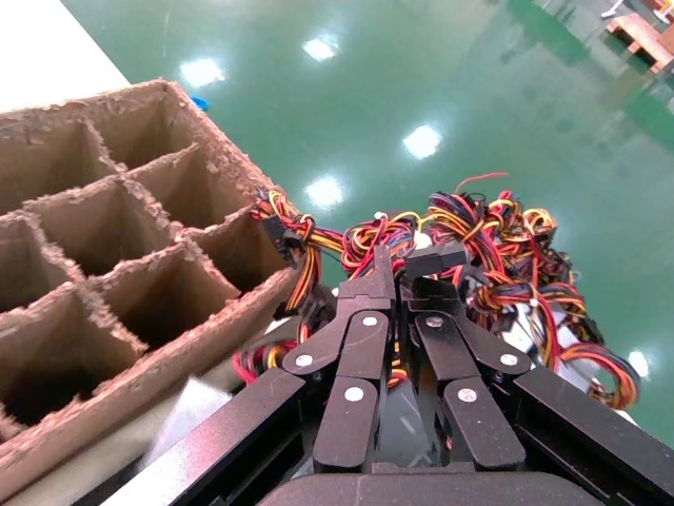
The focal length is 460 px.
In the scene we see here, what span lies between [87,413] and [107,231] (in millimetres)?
220

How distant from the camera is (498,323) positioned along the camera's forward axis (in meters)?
0.389

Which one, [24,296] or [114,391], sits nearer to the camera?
[114,391]

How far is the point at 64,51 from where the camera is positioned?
2.461 ft

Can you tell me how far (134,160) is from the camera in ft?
1.760

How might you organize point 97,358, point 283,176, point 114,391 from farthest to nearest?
point 283,176 → point 97,358 → point 114,391

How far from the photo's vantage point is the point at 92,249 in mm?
482

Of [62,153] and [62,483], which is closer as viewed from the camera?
[62,483]

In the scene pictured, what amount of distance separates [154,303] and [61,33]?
1.863 ft

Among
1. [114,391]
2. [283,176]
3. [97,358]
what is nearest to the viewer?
[114,391]

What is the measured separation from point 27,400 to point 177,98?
0.332 metres

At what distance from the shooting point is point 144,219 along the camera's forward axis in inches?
17.83

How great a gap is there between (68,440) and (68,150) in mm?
281

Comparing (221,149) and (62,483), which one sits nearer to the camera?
(62,483)

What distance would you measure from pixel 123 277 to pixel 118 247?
0.450ft

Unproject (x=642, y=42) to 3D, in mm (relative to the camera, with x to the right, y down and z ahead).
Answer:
(2184, -1502, 3145)

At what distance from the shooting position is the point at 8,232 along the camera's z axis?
38.5 cm

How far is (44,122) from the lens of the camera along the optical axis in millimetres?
429

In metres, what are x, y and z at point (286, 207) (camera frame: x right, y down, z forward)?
(-0.048, -0.045, 0.454)

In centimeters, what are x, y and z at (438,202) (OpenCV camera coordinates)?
(10.3, -5.0, 45.8)

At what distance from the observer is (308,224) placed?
0.425 metres

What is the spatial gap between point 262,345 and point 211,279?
78 mm

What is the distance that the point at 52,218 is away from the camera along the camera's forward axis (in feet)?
1.354
